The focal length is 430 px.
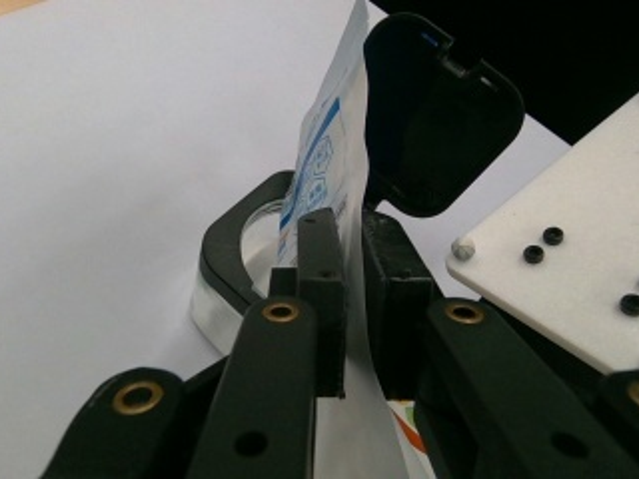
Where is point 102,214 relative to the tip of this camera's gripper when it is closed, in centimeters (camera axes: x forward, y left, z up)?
(14.2, 13.7, 2.2)

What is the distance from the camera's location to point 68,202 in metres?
0.25

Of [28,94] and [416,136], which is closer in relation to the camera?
[416,136]

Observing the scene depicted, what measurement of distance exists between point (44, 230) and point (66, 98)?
0.11 m

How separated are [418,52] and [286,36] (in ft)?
0.87

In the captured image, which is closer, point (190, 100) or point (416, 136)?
point (416, 136)

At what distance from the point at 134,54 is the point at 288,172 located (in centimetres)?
21.1

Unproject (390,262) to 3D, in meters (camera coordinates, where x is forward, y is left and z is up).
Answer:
(0.085, -0.014, -0.004)

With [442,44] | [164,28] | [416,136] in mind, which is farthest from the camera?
[164,28]

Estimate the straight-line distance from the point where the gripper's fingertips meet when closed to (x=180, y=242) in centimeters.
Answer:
17.6

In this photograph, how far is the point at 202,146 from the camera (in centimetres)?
30.6

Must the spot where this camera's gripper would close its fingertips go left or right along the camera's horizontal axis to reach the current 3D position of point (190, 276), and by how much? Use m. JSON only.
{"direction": "left", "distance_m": 0.082}

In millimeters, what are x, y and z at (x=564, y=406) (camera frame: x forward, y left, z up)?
(55, -30, -21)

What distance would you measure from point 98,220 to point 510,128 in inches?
8.82

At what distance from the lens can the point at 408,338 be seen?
82 mm

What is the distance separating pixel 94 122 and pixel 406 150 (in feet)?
0.71

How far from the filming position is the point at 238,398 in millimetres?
55

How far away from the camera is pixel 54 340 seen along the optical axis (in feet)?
0.70

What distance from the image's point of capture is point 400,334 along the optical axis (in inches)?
3.22

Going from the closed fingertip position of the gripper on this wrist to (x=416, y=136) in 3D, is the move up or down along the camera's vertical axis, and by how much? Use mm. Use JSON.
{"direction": "up", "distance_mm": 51}

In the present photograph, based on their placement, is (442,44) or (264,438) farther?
(442,44)

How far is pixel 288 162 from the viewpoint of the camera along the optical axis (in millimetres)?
326

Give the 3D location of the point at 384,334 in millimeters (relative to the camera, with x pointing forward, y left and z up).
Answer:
(82, -12, -18)

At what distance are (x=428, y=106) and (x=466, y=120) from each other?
0.054 feet

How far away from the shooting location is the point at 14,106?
27.2 cm

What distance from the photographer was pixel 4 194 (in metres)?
0.24

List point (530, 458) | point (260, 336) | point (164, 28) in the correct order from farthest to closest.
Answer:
point (164, 28)
point (260, 336)
point (530, 458)
